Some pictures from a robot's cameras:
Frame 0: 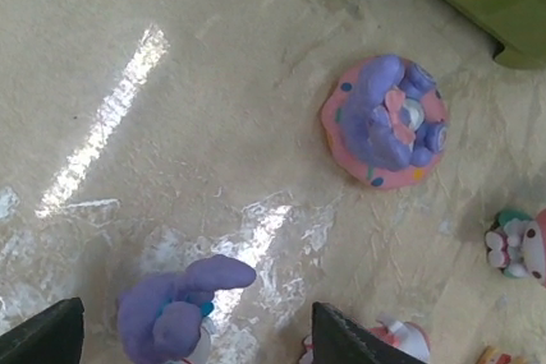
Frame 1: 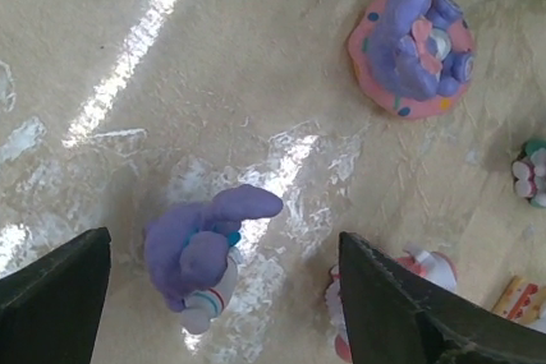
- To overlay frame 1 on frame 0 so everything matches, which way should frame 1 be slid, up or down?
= down
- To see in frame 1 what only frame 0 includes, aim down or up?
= up
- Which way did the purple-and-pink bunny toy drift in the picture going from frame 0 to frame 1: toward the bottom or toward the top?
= toward the top
